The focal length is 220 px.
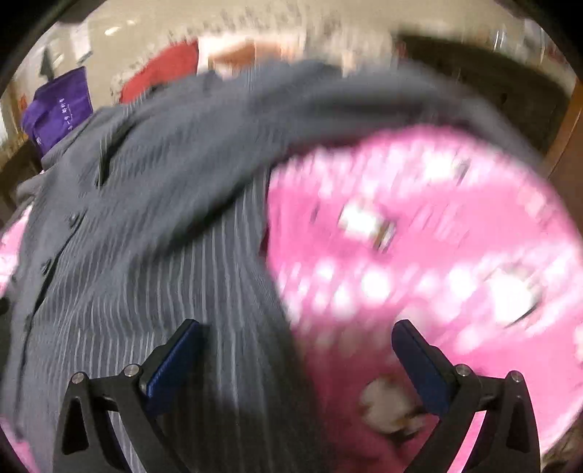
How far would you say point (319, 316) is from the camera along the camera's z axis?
0.400 ft

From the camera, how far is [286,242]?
150mm

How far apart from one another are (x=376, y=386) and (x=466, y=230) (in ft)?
0.402

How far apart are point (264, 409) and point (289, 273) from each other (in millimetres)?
80

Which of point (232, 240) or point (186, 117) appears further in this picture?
point (186, 117)

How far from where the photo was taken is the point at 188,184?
5.85 inches

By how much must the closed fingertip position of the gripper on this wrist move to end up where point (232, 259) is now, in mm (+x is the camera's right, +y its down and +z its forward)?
(-37, -35, 0)

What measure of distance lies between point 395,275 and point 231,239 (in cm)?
10.4

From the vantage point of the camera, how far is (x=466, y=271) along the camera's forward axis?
0.369 ft

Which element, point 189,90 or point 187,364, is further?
point 189,90

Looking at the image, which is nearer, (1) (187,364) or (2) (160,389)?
(2) (160,389)

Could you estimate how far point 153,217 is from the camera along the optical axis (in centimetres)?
13.8

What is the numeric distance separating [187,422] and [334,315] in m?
0.099

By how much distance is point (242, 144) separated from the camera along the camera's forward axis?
164 millimetres

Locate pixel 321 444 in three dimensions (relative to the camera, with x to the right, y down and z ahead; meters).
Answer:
(0.013, 0.090, 0.080)

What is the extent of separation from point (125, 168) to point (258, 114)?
5.75 inches

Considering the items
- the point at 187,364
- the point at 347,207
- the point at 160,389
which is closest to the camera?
the point at 160,389

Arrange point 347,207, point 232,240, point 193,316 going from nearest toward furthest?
point 193,316, point 232,240, point 347,207

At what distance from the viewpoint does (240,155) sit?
6.27 inches

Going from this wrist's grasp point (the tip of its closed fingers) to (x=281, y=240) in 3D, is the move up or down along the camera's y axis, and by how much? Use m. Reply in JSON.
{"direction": "up", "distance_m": 0.048}

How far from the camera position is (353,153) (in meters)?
0.198

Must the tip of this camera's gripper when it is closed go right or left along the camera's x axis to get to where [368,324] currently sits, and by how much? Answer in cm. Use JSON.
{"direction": "right", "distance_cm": 4.1}

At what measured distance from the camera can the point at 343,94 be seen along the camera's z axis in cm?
17.1

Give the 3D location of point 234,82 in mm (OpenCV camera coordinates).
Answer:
(-82, -246, 239)

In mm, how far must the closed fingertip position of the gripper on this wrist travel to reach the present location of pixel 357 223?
82

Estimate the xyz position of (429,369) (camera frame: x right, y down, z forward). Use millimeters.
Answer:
(52, 43, 67)

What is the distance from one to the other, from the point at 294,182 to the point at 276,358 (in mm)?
134
